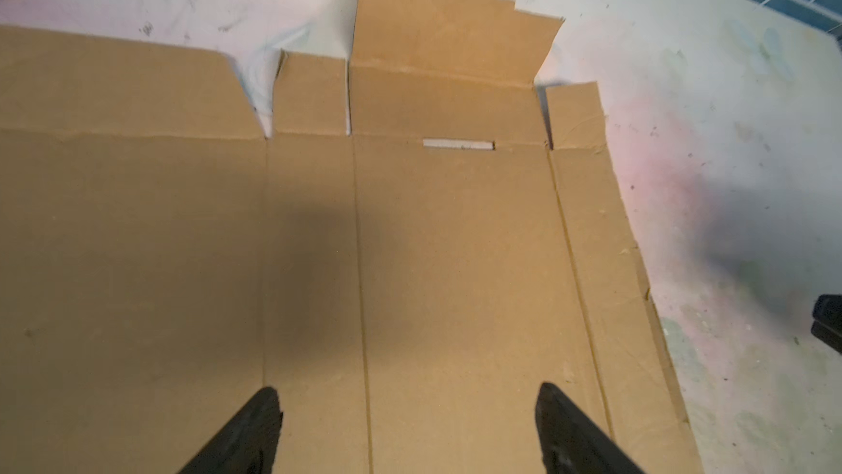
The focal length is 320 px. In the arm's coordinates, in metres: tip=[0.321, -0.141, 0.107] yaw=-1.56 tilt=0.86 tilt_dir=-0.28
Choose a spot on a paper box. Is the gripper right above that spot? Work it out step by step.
Paper box: at (305, 247)
Where the gripper would land: (348, 372)
Offset right in the image: about -0.028 m
Offset up in the image: about 0.063 m
Image right, in the arm's axes = (cos(yaw), sin(yaw)) = (cos(-1.56), sin(-1.56)) = (0.011, -1.000)
Image up, in the arm's axes = (-sin(yaw), cos(yaw)) = (1.000, 0.011)
Move = offset right * image right + offset up * image up = -0.028 * (0.011, -1.000) + 0.063 * (1.000, 0.011) = (0.063, 0.029) m
New position = tip + move = (0.321, -0.141) + (0.063, 0.029) = (0.384, -0.112) m
Length of the move = sqrt(0.063^2 + 0.029^2) = 0.069 m
Lined up (within 0.02 m)? 0.069 >= 0.02, so no
